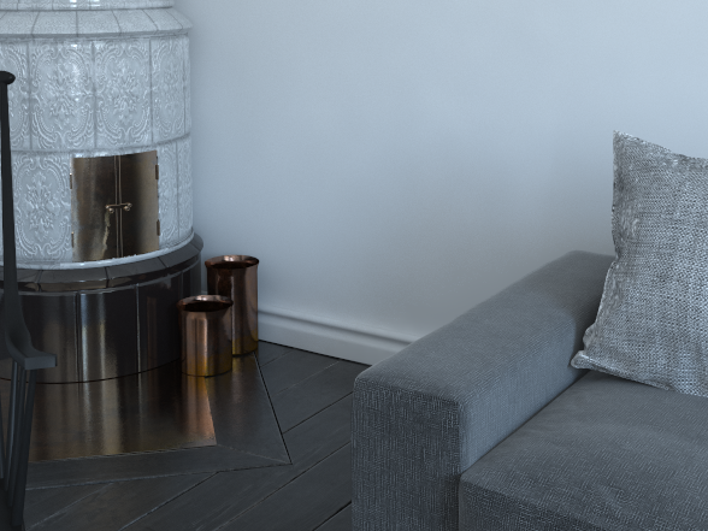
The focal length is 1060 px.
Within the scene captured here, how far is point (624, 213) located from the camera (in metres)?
2.21

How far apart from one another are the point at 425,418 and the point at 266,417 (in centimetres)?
117

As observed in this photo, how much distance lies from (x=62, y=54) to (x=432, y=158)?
3.64ft

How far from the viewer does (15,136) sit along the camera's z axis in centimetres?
305

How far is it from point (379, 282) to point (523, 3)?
0.97 m

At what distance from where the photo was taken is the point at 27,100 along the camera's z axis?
3014mm

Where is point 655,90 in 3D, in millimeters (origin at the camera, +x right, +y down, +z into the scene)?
(768, -441, 2673)

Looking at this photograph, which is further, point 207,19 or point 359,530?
point 207,19

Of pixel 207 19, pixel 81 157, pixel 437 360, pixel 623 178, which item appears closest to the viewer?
pixel 437 360

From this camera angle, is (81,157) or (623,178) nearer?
(623,178)

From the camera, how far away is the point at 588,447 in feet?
6.14

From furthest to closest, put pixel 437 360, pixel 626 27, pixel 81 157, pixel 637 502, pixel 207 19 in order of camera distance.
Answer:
pixel 207 19 > pixel 81 157 > pixel 626 27 > pixel 437 360 > pixel 637 502

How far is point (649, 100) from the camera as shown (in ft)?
8.82

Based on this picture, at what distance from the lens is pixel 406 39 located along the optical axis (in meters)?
3.03

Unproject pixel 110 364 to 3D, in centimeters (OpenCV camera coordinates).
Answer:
(-72, 29, 323)

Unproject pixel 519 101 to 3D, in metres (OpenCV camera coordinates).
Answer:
(0.45, -0.45, 2.88)

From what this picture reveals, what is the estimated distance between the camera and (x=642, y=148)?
2.22 m

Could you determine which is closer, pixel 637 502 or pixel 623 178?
pixel 637 502

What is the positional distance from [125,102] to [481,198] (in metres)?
1.07

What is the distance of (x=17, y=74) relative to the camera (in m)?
3.00

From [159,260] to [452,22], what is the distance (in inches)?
45.0

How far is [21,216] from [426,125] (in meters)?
1.21

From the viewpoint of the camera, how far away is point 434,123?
9.99 feet
